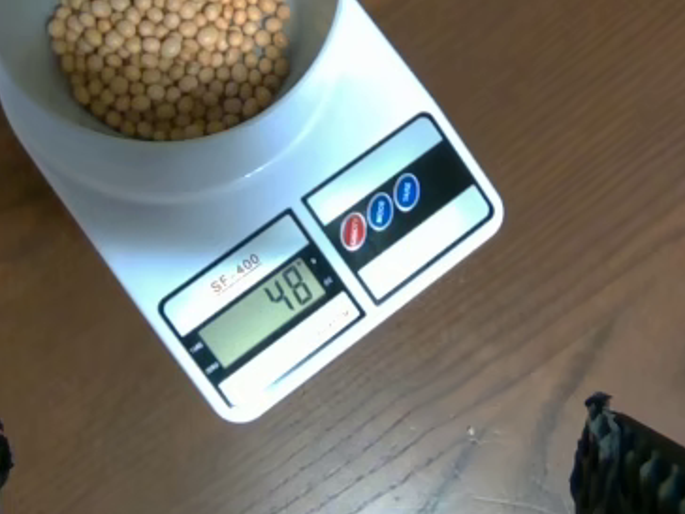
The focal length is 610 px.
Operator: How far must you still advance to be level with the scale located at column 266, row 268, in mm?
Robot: 147 mm
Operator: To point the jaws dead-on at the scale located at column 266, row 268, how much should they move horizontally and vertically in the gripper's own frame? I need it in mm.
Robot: 11 mm to the left / 51 mm down
